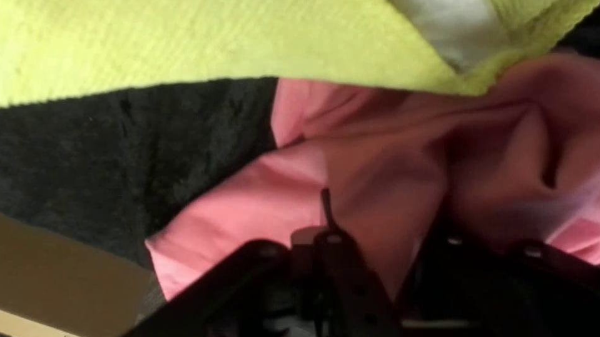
distance camera the point at (208, 114)
In mm, please. A rough figure will do. Tell me briefly.
Answer: Maybe 185 millimeters.
in the picture how much farther away the point at (84, 199) is than the point at (262, 158)
In mm, please. A rough figure will do. Tell me briefly.
Answer: It's 54 millimeters deeper.
So is the point at (37, 221) further from the camera than 200 millimeters, would you say?
Answer: Yes.
